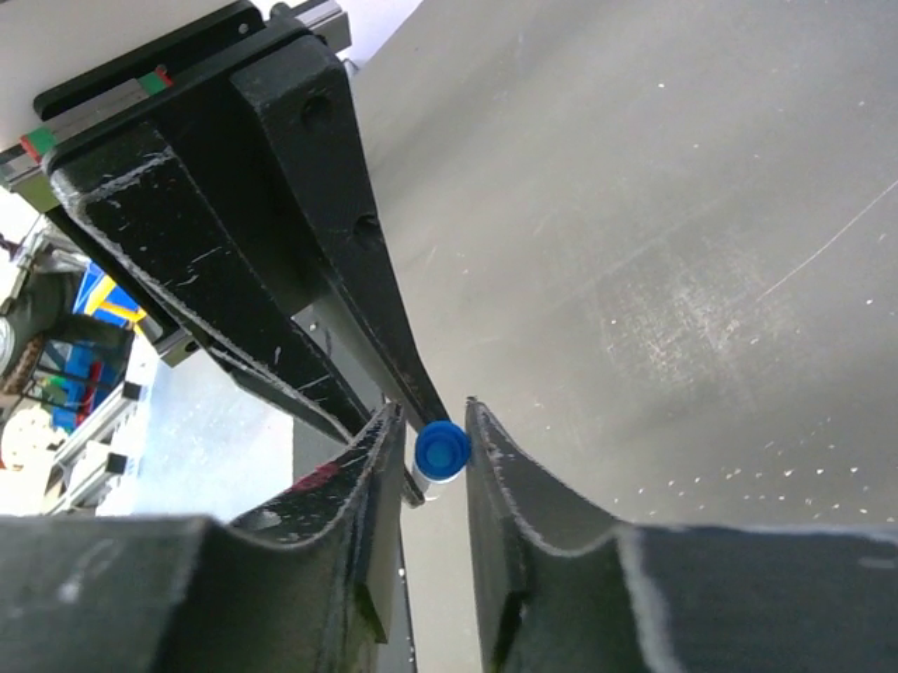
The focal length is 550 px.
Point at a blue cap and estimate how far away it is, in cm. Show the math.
Location: (444, 445)
Edges: (443, 421), (443, 480)
Apparent size = 480 − 421 = 59 px
Actual size ≈ 1.3 cm
Depth = focal length × actual size ÷ apparent size = 550 × 1.3 ÷ 59 = 12.1 cm
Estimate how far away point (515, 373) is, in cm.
36.0
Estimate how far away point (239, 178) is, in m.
0.130
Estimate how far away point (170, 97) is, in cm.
10.6
